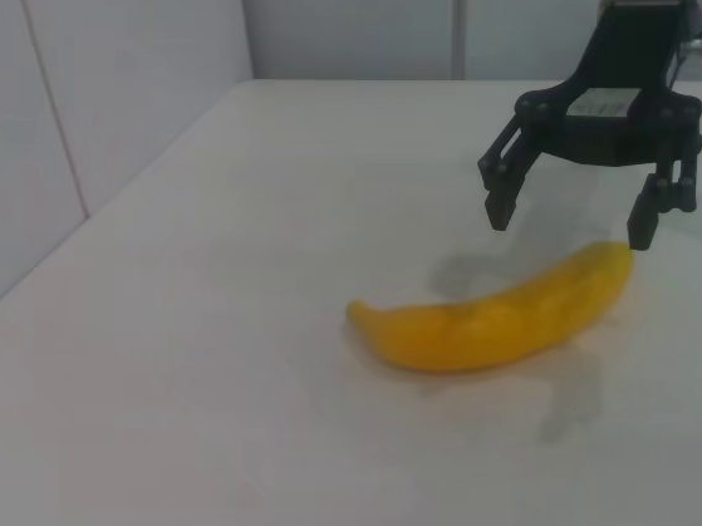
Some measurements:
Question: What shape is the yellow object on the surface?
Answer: It is long and gently curved, with a narrower tip at one end.

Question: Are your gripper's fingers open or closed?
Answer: They are open, with a clear gap between them.

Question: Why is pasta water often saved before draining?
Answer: Its starch helps thicken sauces.

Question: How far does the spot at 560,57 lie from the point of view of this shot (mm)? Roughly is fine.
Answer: About 817 millimetres

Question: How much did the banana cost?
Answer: Can't tell from the photo.

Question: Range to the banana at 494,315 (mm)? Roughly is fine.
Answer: About 421 millimetres

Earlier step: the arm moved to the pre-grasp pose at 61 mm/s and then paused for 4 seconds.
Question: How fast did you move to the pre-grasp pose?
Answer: I moved to the pre-grasp pose at 61 mm/s.

